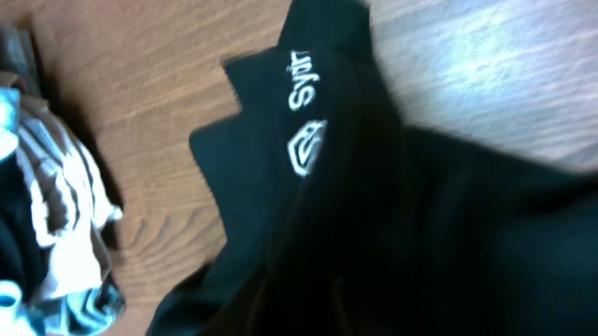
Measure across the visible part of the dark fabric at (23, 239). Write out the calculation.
Real size ≈ 9.2 cm
Edge pixels: (23, 182), (23, 300)
Size in the image = 300 − 182 = 118 px
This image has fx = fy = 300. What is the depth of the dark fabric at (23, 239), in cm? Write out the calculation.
Depth = focal length × real size / size in the image = 300 × 9.2 / 118 = 23.4 cm
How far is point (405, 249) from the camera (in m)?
0.184
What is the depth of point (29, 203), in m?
0.243
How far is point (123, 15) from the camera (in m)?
0.241
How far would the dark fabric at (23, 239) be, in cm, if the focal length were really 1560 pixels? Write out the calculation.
Depth = focal length × real size / size in the image = 1560 × 9.2 / 118 = 121.6 cm
